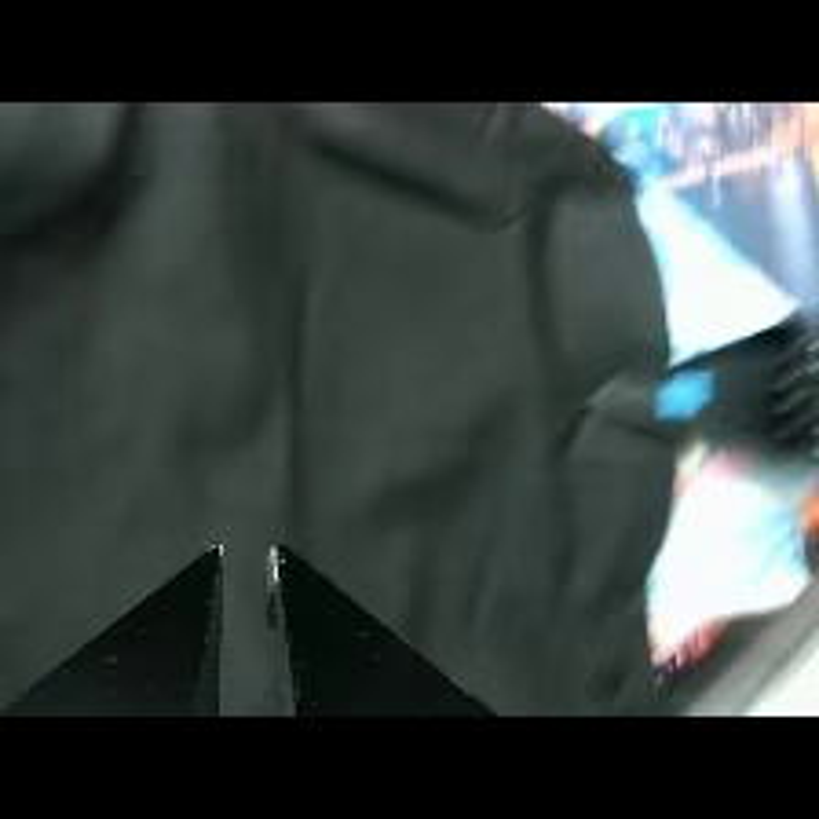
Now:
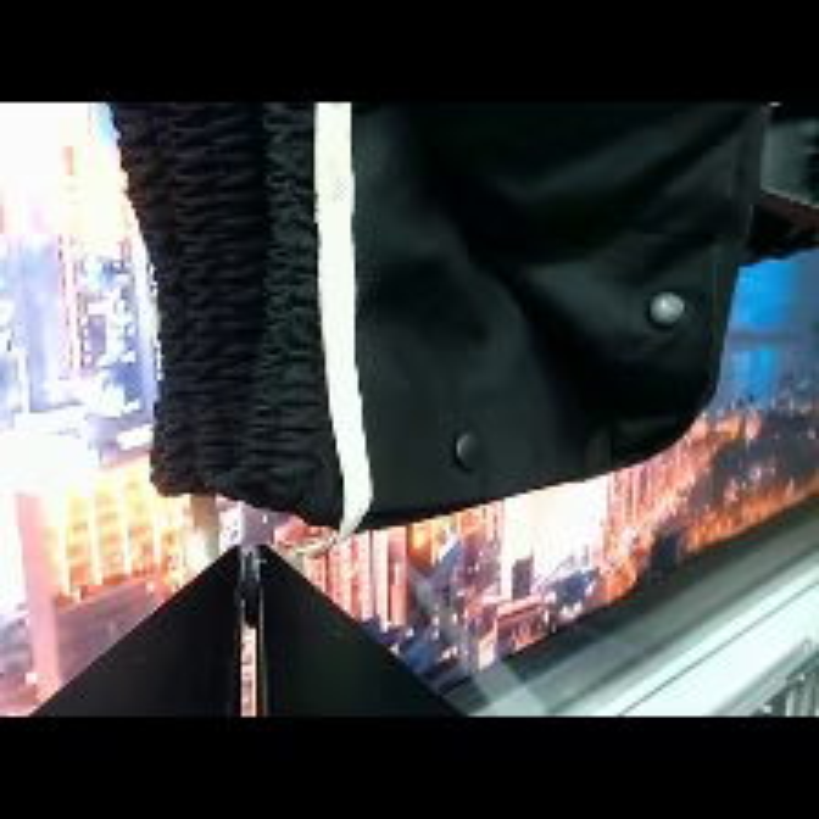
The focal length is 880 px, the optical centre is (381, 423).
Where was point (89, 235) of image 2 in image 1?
out of view
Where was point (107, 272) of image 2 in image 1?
out of view
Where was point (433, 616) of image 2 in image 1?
out of view
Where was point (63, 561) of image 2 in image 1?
out of view
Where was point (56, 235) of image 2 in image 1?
out of view
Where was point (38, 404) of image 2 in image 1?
out of view
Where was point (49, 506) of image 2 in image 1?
out of view
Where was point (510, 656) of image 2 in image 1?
out of view
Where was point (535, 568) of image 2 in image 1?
out of view
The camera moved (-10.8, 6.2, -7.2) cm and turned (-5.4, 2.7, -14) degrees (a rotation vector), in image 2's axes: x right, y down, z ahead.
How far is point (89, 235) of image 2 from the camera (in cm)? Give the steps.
Match in image 1: out of view, so can't triangulate
Estimated depth ≈ 24.3 cm
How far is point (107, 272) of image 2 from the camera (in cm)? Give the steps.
Match in image 1: out of view, so can't triangulate
Estimated depth ≈ 24.8 cm
